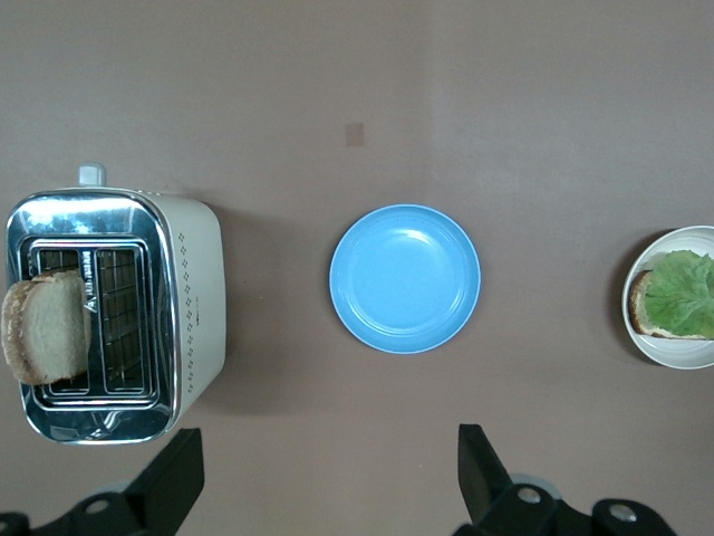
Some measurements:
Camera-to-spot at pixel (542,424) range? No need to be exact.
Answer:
0.62 meters.
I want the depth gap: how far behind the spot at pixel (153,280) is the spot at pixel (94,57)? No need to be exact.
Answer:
0.14 meters.
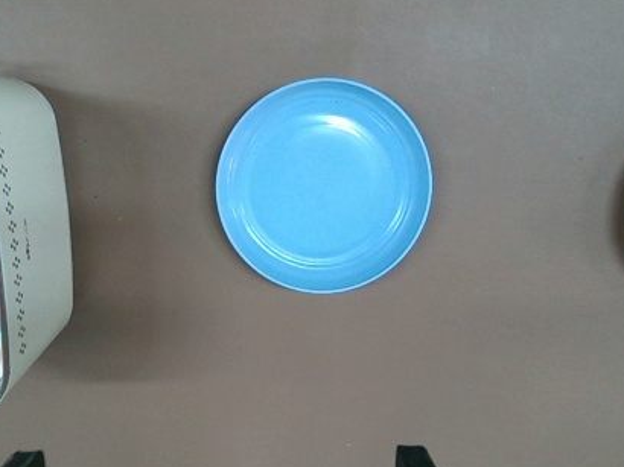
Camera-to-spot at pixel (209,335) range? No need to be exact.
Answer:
0.59 meters.
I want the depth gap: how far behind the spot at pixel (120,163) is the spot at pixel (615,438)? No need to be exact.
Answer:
0.11 meters.
